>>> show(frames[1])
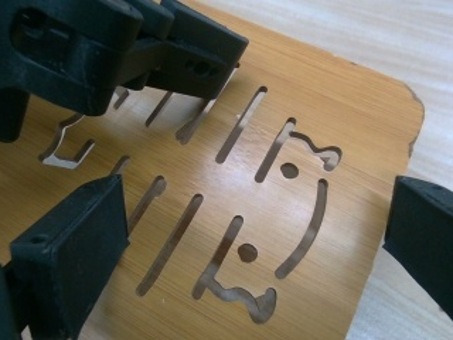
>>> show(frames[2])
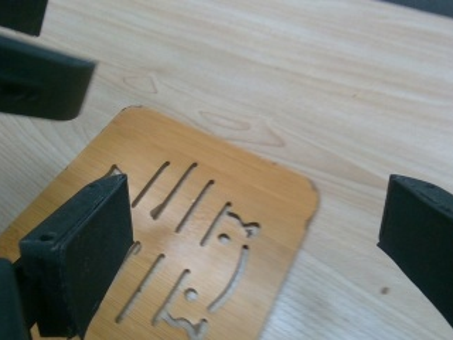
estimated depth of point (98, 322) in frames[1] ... 83 millimeters
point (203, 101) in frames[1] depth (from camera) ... 119 millimeters
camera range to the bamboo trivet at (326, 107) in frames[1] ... 107 millimeters
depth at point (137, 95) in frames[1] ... 118 millimeters
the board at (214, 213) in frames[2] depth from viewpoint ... 169 millimeters
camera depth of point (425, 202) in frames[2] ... 75 millimeters
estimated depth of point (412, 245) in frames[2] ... 80 millimeters
